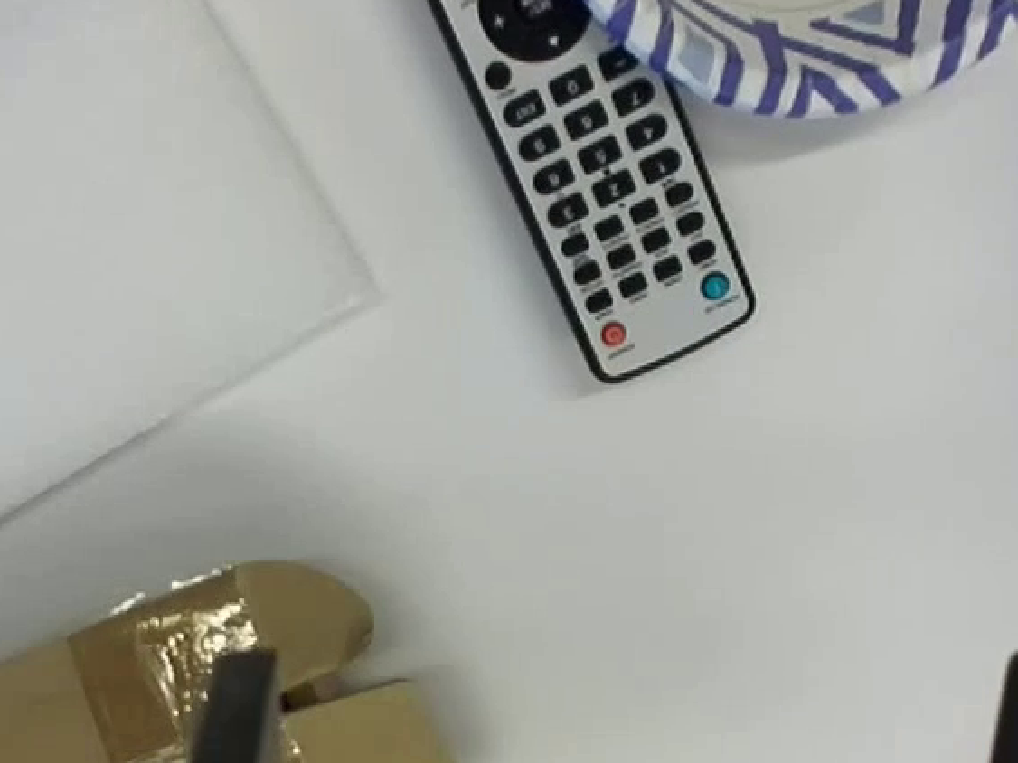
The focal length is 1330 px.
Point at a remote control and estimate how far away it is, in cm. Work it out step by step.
Position in the image: (586, 123)
Edges: (492, 144), (652, 73)
Apparent span = √((652 - 492)² + (144 - 73)²) = 175 px
Physical span ≈ 4.5 cm
Distance = focal length × physical span / apparent span = 1330 × 4.5 / 175 = 34.2 cm
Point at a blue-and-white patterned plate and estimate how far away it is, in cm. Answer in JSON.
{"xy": [812, 6], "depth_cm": 35.9}
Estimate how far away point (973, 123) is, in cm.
37.5
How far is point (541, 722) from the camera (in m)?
0.44
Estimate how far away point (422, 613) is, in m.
0.42
